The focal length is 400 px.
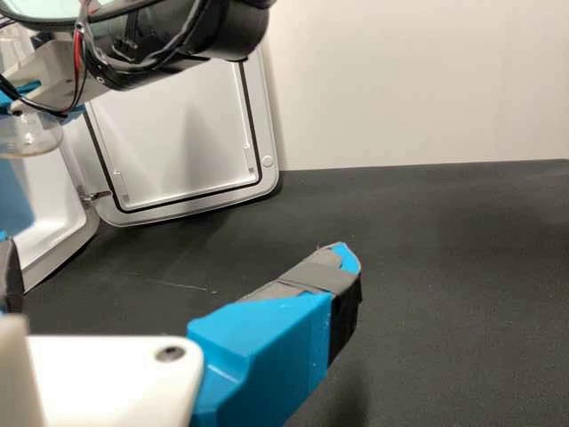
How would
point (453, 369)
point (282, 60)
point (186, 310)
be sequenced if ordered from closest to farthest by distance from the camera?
point (453, 369) → point (186, 310) → point (282, 60)

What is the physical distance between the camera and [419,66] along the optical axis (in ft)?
1.86

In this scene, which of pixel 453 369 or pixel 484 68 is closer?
pixel 453 369

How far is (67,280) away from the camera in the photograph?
1.466 ft

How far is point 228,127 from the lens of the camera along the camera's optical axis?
511 mm

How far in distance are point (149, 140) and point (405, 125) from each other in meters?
0.37

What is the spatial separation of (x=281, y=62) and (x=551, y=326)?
474mm

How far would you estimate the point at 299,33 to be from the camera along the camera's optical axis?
0.57 meters

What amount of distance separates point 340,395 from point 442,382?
0.224ft

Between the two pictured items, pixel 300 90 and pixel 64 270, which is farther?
pixel 300 90

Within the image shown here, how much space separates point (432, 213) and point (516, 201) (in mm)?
101

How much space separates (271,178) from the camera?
1.789ft

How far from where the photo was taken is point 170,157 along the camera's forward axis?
50.8 cm

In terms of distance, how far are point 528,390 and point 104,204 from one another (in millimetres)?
464

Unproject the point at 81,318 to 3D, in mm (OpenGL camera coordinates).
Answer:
(-190, -98, -380)

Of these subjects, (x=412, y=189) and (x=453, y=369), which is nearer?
(x=453, y=369)

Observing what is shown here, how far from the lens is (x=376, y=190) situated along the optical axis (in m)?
0.56

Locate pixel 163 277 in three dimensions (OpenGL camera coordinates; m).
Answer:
(-0.127, -0.067, -0.426)

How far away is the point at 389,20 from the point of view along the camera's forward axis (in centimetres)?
54.9

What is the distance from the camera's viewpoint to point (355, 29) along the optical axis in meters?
0.56

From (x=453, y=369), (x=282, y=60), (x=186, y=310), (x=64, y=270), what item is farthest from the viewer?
(x=282, y=60)

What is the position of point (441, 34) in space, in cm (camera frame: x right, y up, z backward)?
(21.5, 24.4, -54.5)

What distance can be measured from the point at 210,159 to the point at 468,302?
34.4 centimetres
